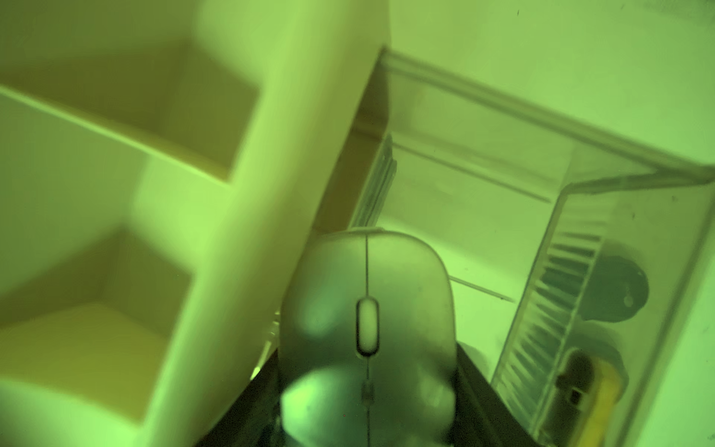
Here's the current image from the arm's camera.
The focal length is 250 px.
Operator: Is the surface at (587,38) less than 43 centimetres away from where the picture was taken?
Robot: Yes.
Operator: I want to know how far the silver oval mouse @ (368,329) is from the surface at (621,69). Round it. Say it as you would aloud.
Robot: Thirty-eight centimetres.
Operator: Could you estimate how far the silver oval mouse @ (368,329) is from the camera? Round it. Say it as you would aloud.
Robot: Eight centimetres.
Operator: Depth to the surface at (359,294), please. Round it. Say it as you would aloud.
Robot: Eight centimetres.
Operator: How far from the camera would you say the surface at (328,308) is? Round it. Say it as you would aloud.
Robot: Eight centimetres.
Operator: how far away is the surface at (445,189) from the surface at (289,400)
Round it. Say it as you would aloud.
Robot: Twenty-five centimetres.
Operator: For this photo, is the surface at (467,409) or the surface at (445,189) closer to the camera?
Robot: The surface at (467,409).
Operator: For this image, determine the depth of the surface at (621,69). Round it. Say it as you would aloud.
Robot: Twenty-seven centimetres.
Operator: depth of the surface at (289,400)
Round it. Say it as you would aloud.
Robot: Eight centimetres.
